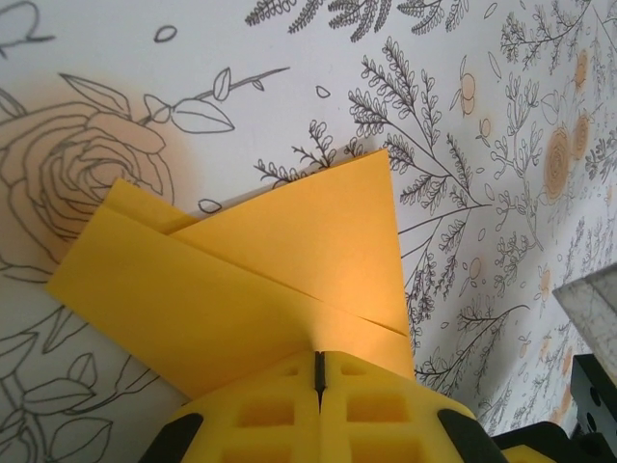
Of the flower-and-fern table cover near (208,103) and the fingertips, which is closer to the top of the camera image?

the flower-and-fern table cover near (208,103)

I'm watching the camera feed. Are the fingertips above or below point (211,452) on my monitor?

above

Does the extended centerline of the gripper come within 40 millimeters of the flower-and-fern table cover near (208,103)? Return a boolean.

false

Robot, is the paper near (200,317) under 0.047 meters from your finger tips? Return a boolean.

true

